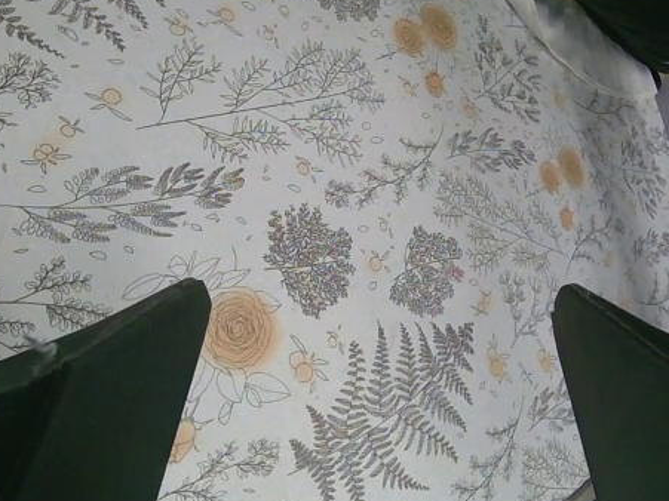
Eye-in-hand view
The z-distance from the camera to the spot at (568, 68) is 544 millimeters.
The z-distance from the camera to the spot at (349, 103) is 366 millimeters.
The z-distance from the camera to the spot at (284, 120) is 335 millimeters.
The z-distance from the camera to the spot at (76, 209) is 262 millimeters.
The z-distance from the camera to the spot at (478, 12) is 473 millimeters.
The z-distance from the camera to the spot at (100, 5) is 285 millimeters.
